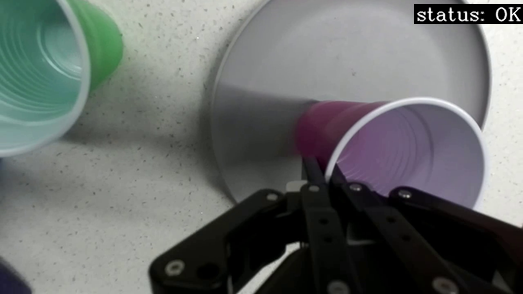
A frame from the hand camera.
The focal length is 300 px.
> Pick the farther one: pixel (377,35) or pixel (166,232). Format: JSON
{"answer": "pixel (166,232)"}
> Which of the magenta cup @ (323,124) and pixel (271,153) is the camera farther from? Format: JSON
{"answer": "pixel (271,153)"}
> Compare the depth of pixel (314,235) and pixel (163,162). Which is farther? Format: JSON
{"answer": "pixel (163,162)"}
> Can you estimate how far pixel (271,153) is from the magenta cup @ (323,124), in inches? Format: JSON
{"answer_in": 3.5}
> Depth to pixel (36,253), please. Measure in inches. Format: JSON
{"answer_in": 11.2}
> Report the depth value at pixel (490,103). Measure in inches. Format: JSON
{"answer_in": 11.9}
